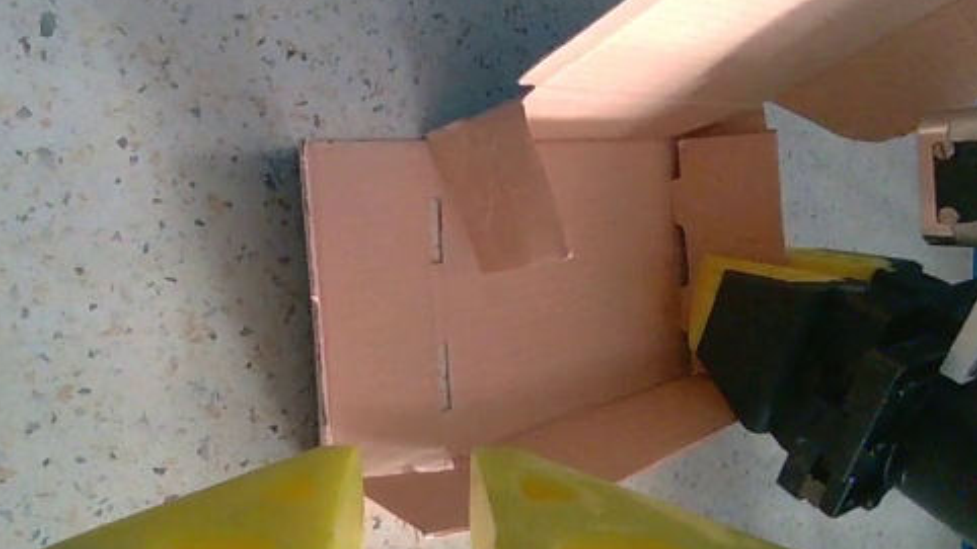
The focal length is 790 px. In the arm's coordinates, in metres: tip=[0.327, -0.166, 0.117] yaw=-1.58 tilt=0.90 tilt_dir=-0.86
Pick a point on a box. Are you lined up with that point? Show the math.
Box: at (501, 260)
Spot straight below the gripper: (82, 378)
Error right in the picture ≈ 0.112 m
Error up in the picture ≈ 0.026 m
Picture right, in the arm's axes = (cos(yaw), sin(yaw)) = (cos(-1.58), sin(-1.58)) = (-0.009, -1.000)
Picture up, in the arm's axes = (-sin(yaw), cos(yaw)) = (1.000, -0.009)
Move = error right * picture right + error up * picture up = 0.112 * (-0.009, -1.000) + 0.026 * (1.000, -0.009) = (0.025, -0.112) m
New position = tip + move = (0.327, -0.166) + (0.025, -0.112) = (0.352, -0.278) m
Distance to move = sqrt(0.025^2 + (-0.112)^2) = 0.115 m
Lined up (within 0.02 m)? 0.115 >= 0.02, so no
